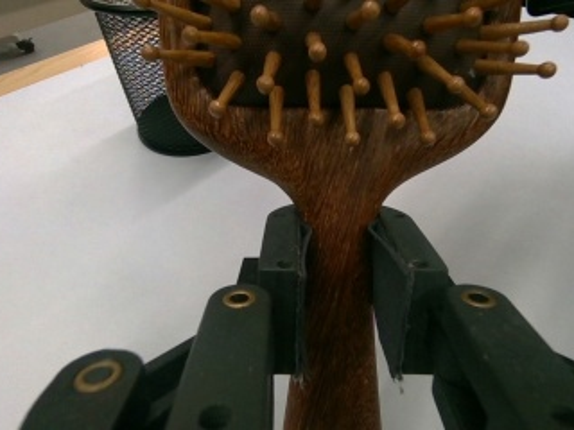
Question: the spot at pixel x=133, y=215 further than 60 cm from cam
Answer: No

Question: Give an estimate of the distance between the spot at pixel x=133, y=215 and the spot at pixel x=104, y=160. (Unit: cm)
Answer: I get 6.5 cm.

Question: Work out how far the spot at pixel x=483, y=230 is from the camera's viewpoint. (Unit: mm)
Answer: I'd estimate 214 mm.

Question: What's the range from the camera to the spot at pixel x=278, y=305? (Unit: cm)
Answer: 7.2 cm or so.

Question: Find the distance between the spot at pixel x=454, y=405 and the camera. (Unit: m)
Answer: About 0.065 m.

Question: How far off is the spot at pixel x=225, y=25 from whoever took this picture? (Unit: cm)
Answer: Looks like 7.6 cm.

